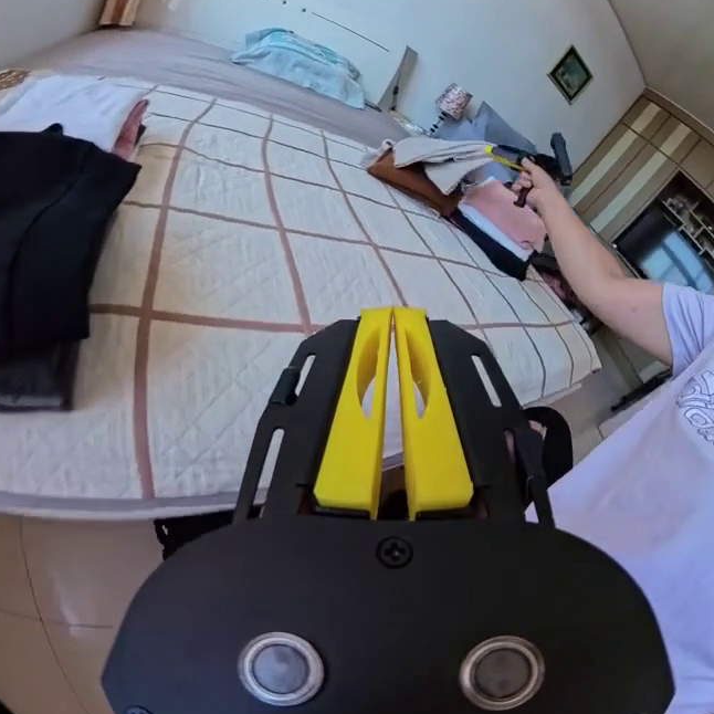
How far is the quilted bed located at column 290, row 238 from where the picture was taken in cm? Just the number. 49
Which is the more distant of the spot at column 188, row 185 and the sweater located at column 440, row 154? sweater located at column 440, row 154
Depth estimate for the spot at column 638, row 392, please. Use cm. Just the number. 232
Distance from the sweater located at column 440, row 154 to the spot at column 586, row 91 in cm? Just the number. 355
